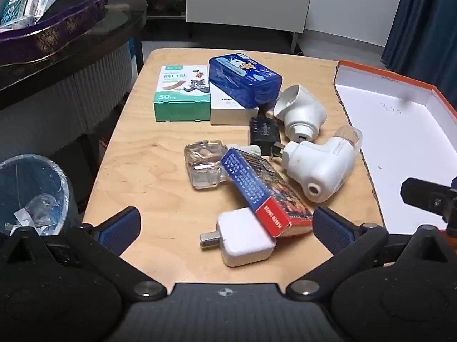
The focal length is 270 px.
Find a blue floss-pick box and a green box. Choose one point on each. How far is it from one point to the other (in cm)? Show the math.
Blue floss-pick box: pixel (251, 84), depth: about 30.0 cm
Green box: pixel (183, 91), depth: about 32.5 cm
Difference across the image: about 8.1 cm
Depth difference = 32.5 - 30.0 = 2.5 cm
Straight-line distance = sqrt(difference across the image^2 + depth difference^2) = sqrt(8.1^2 + 2.5^2) = 8.5 cm
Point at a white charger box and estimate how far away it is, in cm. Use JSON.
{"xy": [227, 111], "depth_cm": 31.9}
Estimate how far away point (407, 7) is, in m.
1.231
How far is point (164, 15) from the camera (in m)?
1.307
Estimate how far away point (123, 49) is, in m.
0.586
